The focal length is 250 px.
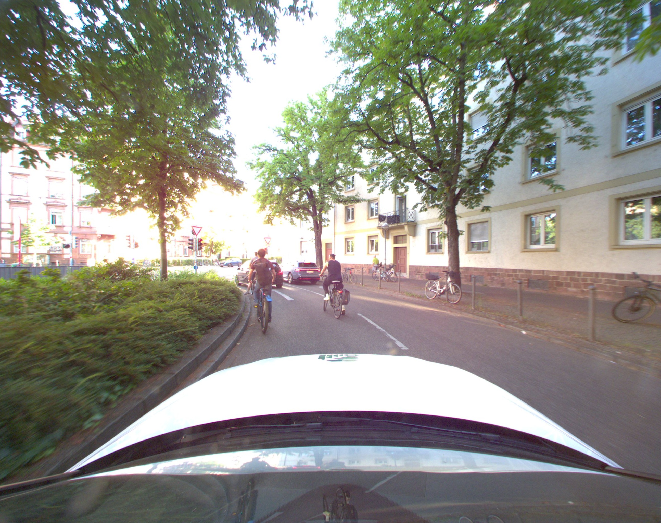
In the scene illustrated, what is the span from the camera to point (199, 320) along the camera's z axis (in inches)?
165

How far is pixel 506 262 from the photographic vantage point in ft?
39.0

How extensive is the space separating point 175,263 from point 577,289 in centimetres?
4916

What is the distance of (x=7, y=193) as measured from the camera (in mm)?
31397

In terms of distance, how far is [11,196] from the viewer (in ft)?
104

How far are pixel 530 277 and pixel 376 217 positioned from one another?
12.1 m

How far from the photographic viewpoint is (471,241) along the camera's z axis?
545 inches

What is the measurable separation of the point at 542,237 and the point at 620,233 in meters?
2.46

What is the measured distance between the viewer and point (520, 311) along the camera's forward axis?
608 centimetres

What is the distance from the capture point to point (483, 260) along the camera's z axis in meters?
13.0

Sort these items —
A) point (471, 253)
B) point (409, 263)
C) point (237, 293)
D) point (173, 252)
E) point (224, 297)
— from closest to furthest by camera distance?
point (224, 297), point (237, 293), point (471, 253), point (409, 263), point (173, 252)

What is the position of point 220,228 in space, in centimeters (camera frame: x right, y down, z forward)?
(-2268, -606, 4876)

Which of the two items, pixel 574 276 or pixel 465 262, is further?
pixel 465 262

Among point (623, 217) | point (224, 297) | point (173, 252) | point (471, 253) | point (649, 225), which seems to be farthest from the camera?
point (173, 252)

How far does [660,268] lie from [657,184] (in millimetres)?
2416

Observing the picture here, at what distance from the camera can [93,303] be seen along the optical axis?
4.33 m

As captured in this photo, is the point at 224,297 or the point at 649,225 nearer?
the point at 224,297

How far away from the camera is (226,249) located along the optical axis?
58.2 m

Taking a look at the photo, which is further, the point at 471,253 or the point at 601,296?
the point at 471,253

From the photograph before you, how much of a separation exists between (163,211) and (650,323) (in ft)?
47.1

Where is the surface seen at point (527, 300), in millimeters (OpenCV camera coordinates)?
(6723, 1398, 8658)

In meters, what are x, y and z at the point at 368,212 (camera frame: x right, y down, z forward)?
(2.92, -4.11, 21.80)

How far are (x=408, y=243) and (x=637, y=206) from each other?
1094 cm
